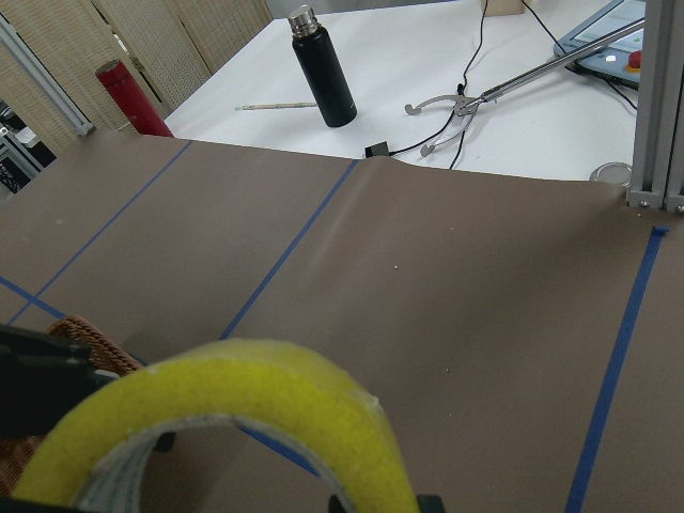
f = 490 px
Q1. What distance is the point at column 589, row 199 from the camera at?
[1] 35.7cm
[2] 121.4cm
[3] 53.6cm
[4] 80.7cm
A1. [3] 53.6cm

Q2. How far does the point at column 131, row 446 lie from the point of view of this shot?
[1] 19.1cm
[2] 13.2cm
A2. [2] 13.2cm

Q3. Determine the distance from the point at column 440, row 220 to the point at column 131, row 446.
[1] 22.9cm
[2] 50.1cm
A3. [2] 50.1cm

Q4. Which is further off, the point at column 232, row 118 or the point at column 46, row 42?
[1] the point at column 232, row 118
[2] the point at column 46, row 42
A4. [2] the point at column 46, row 42

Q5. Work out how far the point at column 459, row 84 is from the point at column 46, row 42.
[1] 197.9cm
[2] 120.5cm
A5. [2] 120.5cm

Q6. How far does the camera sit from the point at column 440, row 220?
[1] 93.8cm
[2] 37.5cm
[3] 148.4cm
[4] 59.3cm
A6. [4] 59.3cm

